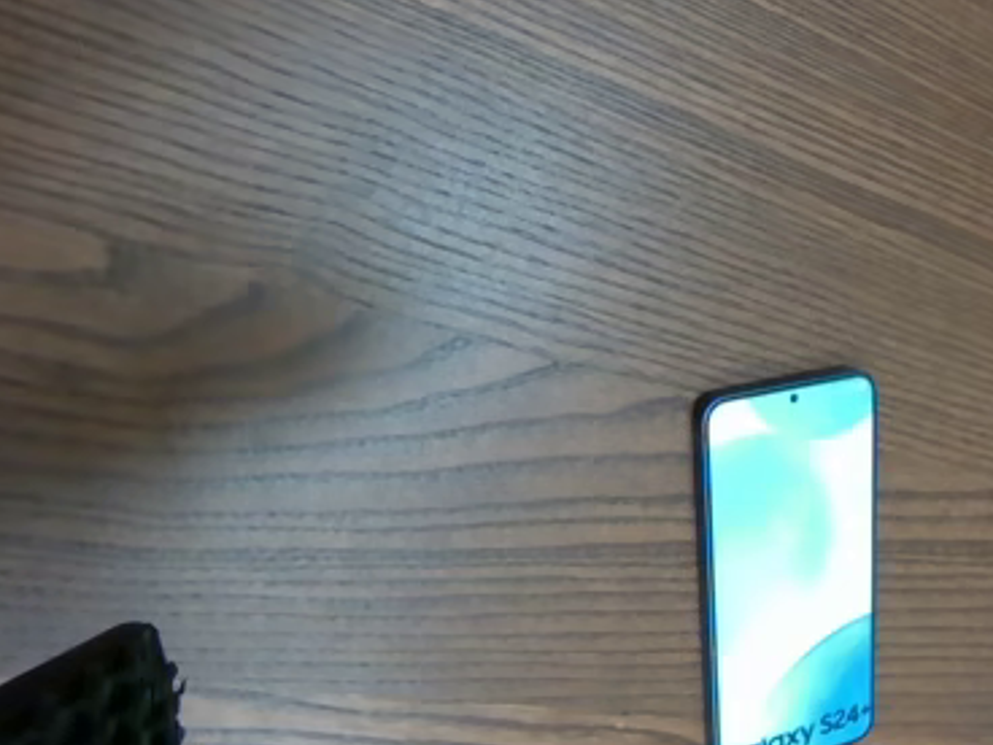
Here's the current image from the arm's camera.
If we only count the gripper's forward direction, how far is the phone seen at 789,430 from the fingertips in inches?
8.0
left or right of the gripper, the phone seen at 789,430?
right
